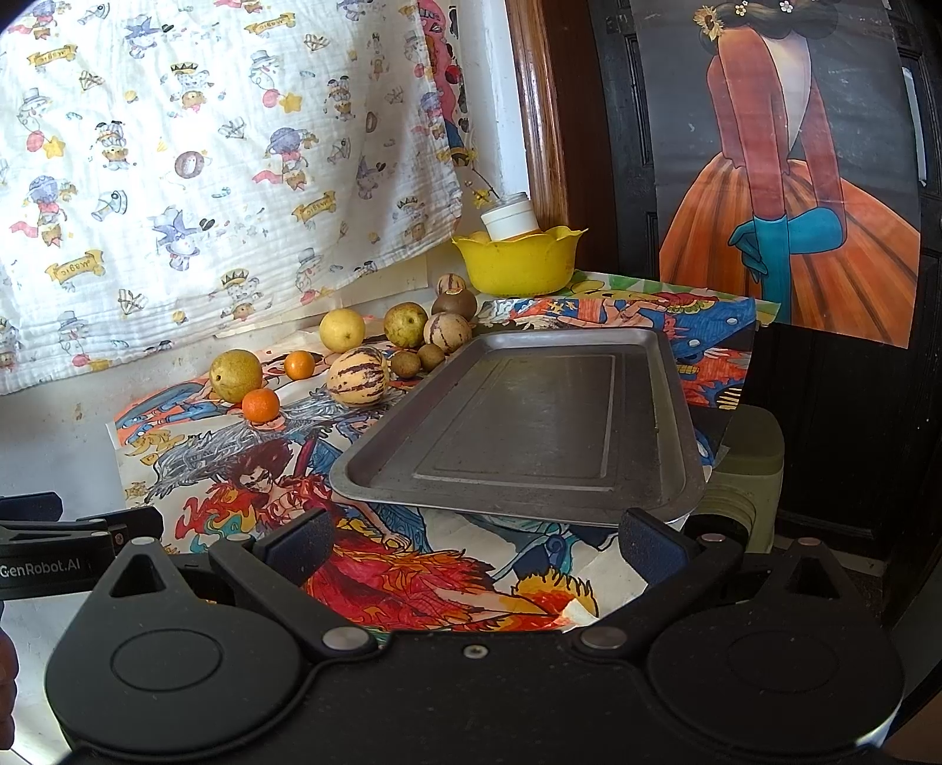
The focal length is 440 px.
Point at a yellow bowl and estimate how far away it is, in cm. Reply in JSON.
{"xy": [531, 264], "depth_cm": 62.1}
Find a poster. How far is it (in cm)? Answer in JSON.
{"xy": [780, 107], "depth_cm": 54.5}
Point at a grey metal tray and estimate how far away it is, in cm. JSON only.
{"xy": [574, 426], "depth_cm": 29.0}
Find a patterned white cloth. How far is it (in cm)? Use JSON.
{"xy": [204, 166], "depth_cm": 36.7}
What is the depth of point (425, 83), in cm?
57.6
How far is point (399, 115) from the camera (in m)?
0.571
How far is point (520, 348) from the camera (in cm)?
45.3
